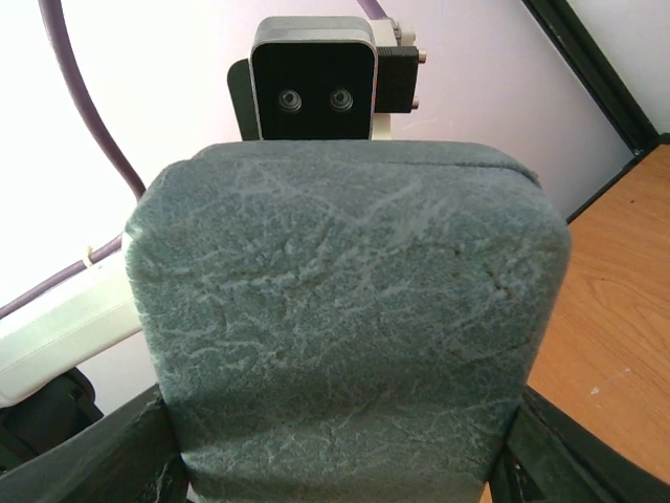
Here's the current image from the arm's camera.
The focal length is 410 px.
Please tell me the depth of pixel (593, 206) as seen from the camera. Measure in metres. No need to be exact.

It's 0.57 metres away.

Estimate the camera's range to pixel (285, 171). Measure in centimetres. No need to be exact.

About 6 centimetres.

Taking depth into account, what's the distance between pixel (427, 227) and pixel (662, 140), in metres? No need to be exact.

Just about 0.71 metres.

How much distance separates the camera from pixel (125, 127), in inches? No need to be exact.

I'd estimate 21 inches.

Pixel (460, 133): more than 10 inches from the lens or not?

yes

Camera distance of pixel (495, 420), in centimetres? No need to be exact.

7 centimetres from the camera.

